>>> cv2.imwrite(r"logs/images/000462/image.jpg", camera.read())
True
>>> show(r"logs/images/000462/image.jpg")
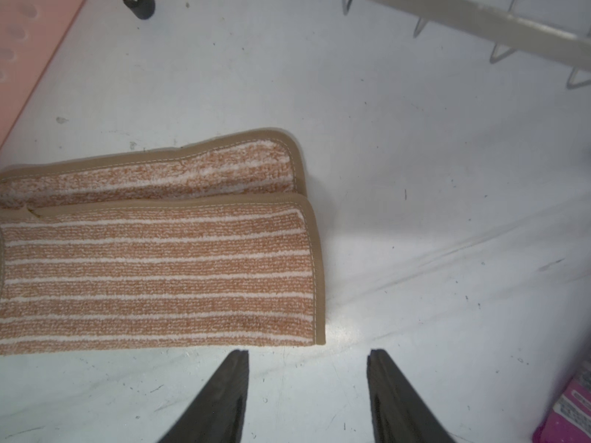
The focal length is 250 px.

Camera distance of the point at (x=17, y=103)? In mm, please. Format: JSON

{"value_mm": 192}

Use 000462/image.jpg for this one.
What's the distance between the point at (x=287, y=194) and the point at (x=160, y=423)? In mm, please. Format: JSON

{"value_mm": 199}

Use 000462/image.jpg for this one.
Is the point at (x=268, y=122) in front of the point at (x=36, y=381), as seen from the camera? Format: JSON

{"value": true}

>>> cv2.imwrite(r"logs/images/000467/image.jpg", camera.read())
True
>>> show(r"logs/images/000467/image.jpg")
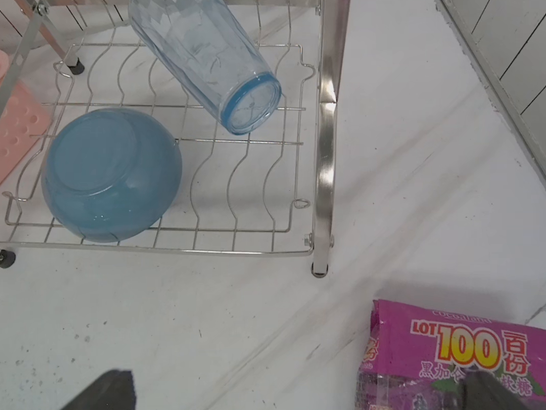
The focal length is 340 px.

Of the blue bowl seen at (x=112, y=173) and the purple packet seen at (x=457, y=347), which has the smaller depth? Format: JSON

{"value": "purple packet"}

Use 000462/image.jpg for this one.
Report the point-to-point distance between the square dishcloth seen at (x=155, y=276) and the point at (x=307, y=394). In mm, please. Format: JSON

{"value_mm": 139}

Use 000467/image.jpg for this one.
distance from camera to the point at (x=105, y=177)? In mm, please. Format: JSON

{"value_mm": 275}

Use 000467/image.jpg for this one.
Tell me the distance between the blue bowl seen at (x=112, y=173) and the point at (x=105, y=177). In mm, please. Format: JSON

{"value_mm": 6}

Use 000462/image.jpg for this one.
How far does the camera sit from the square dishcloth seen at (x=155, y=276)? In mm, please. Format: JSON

{"value_mm": 189}

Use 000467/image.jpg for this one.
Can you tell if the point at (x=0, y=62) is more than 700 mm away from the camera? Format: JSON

{"value": false}

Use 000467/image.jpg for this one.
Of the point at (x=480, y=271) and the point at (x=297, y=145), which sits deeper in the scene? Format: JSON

{"value": "point at (x=297, y=145)"}

